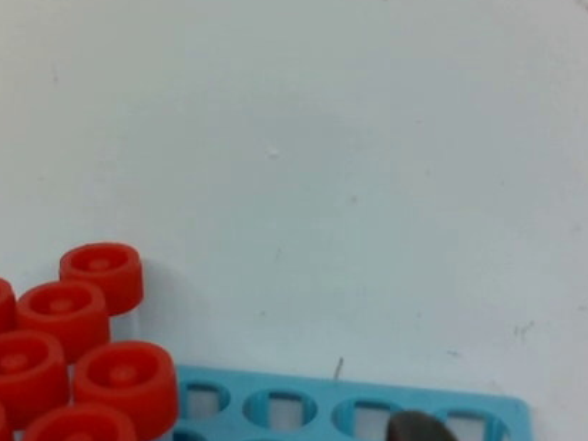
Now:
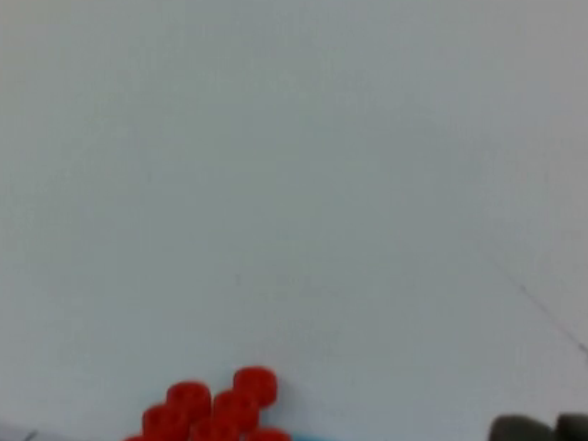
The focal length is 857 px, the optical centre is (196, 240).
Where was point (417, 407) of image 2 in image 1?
[399, 288]
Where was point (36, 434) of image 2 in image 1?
out of view
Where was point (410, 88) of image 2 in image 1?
out of view
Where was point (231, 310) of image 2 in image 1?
[46, 135]
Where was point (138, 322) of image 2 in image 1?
out of view
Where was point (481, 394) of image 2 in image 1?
[518, 250]
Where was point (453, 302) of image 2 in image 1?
[470, 68]
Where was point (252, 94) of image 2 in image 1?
out of view
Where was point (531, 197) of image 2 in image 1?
out of view
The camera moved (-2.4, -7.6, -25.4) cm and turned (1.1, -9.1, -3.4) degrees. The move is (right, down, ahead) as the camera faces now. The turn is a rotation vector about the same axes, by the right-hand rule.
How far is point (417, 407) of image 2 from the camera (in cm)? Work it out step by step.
Same point in image 1: (399, 288)
Lens distortion: small
With the camera's turn undone = (399, 288) rotated by (-1.1, 9.1, 3.4) degrees = (546, 324)
Parallax in x = 546 - 417 = 129 px
Pixels from centre = 546 - 196 = 350 px
Depth = (focal length · move right - pixels from centre · move ahead) / parallax = (857 · (-2.4) - 350 · (-25.4)) / 129 = (-2056.8 - (-8890)) / 129 = 6833.2 / 129 = 53.0 cm
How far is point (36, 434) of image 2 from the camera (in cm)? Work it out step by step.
Same point in image 1: out of view, so can't triangulate
Depth ≈ 66.6 cm
